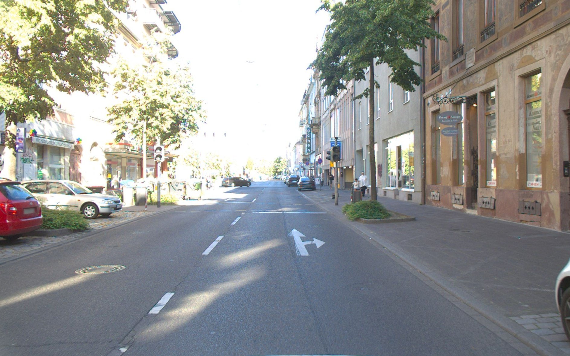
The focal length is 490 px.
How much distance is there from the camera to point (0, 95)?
11757mm

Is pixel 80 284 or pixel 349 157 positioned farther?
pixel 349 157

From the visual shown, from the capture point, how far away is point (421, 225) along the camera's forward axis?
45.7 feet

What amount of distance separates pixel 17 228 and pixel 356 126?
30434 millimetres

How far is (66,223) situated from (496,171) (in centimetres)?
1265

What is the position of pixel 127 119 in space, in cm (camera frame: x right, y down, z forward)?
(-910, -322, 2829)

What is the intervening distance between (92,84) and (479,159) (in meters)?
13.7

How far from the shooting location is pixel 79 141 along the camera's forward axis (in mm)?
29713

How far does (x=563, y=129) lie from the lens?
11281 mm

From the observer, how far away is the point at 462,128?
18.1 meters

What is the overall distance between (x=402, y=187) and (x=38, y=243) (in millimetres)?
19266

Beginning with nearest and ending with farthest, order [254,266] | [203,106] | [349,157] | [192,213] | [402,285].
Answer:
[402,285] → [254,266] → [192,213] → [203,106] → [349,157]

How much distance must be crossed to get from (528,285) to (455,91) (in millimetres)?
12315

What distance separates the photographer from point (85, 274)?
7.90m

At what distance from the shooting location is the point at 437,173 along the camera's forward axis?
2049 cm

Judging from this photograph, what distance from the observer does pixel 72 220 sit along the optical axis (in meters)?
13.6

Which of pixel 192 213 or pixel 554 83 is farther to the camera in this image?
pixel 192 213

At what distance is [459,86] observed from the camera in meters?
17.4

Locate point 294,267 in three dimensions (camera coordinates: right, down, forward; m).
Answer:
(0.17, 1.44, 8.22)

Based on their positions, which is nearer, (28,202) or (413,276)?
(413,276)

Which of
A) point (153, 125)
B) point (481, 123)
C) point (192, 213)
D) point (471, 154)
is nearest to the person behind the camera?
point (481, 123)

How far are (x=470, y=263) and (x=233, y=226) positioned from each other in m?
8.16

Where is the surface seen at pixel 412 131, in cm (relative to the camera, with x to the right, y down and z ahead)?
(617, -215, 2352)
